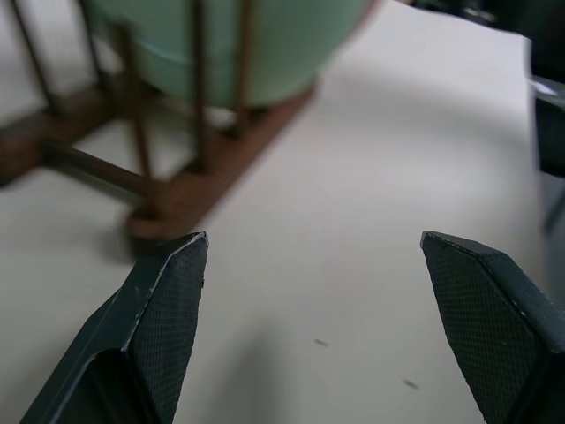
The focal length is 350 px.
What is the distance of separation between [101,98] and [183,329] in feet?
0.626

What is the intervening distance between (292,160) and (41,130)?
0.143m

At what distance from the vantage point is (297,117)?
26.5 cm

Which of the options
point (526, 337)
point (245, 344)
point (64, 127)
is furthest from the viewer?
point (64, 127)

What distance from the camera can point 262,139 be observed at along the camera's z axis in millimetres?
215

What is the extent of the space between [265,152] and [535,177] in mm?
201

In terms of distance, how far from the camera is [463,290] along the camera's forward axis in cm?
8.0

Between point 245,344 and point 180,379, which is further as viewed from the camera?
point 245,344

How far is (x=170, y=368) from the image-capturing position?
0.232ft

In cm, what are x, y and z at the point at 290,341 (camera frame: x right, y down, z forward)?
(0.3, 5.1, 13.8)

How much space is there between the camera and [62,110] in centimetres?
19.9

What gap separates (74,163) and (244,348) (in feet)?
0.439

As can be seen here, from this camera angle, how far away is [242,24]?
0.158 meters

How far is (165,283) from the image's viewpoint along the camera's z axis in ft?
0.232

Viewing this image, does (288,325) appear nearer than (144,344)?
No

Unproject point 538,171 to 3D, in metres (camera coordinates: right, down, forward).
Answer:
(0.194, -0.032, 0.263)

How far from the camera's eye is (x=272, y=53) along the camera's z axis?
173 millimetres

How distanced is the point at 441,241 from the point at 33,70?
0.209m

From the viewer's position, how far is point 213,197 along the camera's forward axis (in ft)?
0.578

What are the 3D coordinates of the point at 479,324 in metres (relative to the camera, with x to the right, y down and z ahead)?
(0.042, 0.023, 0.073)

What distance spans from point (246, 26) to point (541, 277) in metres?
0.193

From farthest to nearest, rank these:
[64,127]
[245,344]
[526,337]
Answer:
[64,127] > [245,344] > [526,337]

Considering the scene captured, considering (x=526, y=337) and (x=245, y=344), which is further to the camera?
(x=245, y=344)
